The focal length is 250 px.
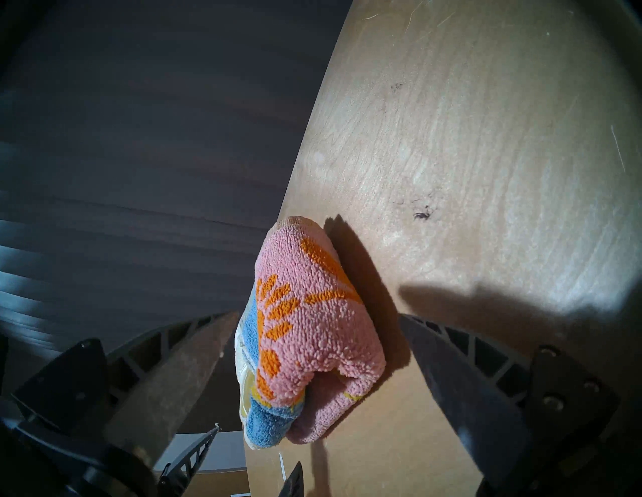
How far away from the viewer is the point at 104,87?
0.589 m

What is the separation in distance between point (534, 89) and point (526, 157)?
0.104ft

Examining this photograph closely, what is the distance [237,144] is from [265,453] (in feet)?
2.909

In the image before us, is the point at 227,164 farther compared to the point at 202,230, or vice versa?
the point at 202,230

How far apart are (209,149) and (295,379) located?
2.940 ft

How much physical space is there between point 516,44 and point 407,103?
81mm

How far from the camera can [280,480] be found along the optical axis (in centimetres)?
30.3

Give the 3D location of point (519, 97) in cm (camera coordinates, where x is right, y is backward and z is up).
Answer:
(9.0, -8.8, 6.7)

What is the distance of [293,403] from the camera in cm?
14.8

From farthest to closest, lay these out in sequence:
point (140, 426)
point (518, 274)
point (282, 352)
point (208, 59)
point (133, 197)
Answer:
point (133, 197)
point (208, 59)
point (282, 352)
point (518, 274)
point (140, 426)

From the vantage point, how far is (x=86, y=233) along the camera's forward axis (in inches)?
35.86

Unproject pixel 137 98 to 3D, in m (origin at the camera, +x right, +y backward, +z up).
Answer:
(-0.565, -0.650, 0.468)

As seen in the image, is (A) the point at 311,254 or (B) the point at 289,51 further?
(B) the point at 289,51

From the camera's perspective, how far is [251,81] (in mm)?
713

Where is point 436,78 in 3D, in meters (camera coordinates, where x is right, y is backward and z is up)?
(0.074, -0.135, 0.105)

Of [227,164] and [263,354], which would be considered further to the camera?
[227,164]

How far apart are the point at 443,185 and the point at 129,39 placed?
921 millimetres

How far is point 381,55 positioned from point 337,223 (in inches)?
6.13

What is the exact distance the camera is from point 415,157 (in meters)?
0.148

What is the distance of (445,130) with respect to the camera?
12.7 cm

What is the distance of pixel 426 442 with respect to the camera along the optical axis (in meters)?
0.114

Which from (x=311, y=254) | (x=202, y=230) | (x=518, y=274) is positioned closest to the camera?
(x=518, y=274)

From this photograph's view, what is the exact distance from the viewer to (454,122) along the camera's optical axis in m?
0.122
